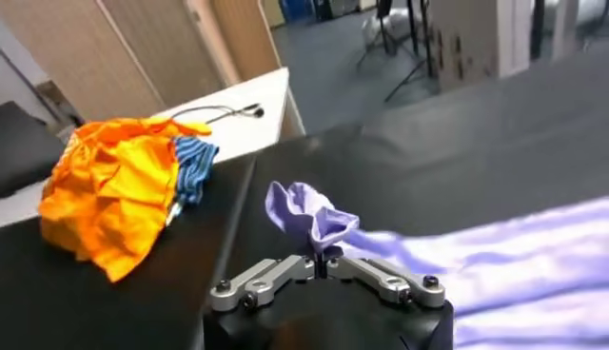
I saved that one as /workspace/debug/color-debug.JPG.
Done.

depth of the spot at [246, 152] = 0.7 metres
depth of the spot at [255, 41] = 2.0 metres
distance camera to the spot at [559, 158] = 0.4 metres
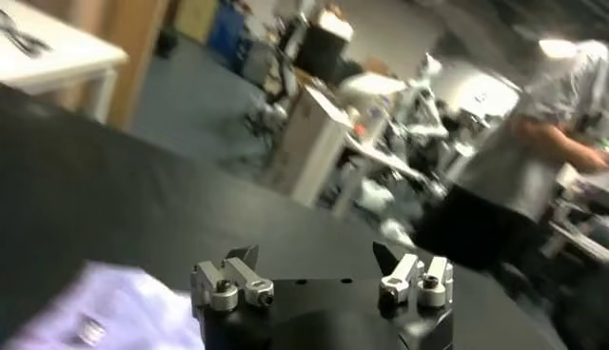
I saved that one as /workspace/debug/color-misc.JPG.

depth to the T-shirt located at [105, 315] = 0.3 metres
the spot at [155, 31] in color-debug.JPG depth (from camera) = 1.7 metres
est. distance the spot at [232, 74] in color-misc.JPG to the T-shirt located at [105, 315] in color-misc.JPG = 6.0 metres
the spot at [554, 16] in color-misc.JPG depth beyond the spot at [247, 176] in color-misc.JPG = 2.6 metres
